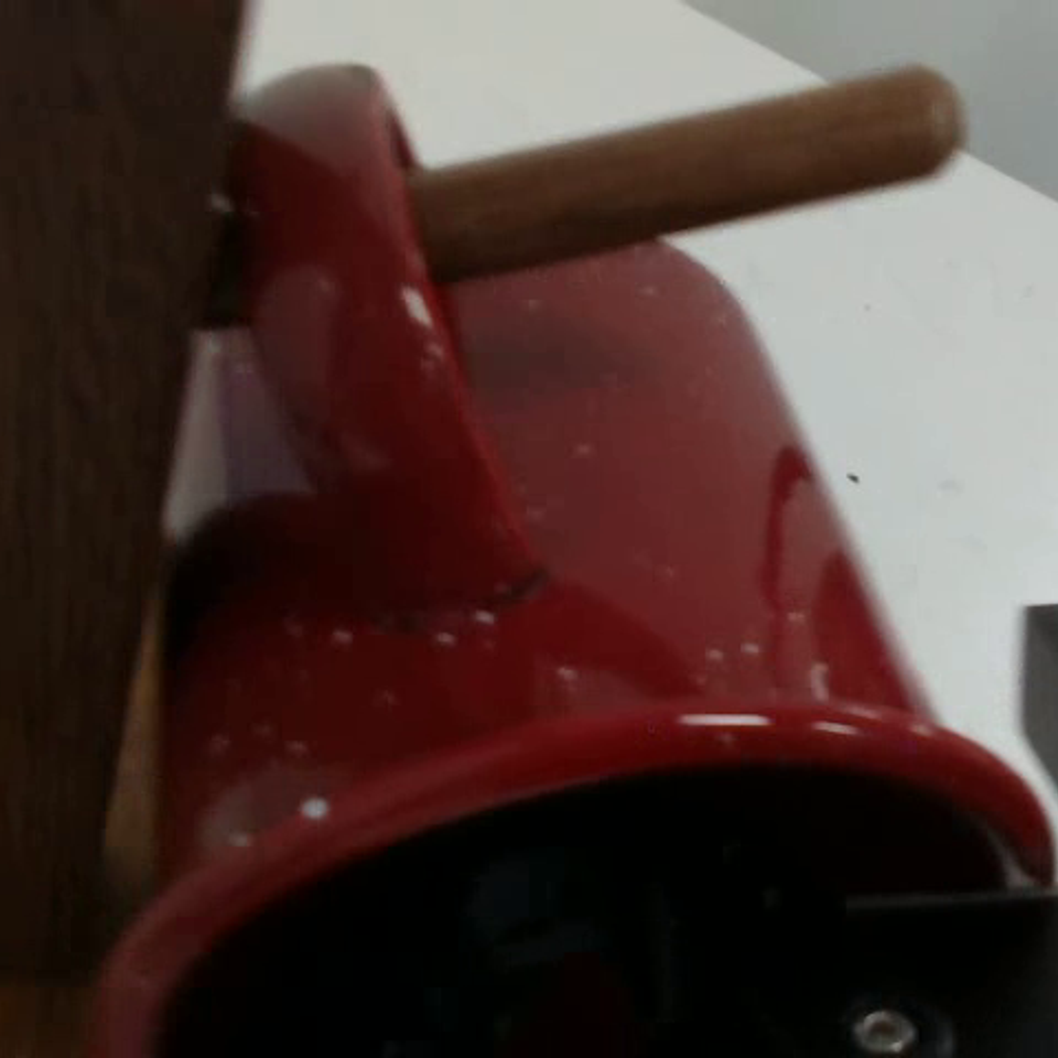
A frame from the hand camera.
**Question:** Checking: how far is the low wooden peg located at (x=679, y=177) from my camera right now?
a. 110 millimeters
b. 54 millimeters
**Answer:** a. 110 millimeters

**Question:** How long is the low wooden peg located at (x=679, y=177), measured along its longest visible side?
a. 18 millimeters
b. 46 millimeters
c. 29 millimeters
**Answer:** b. 46 millimeters

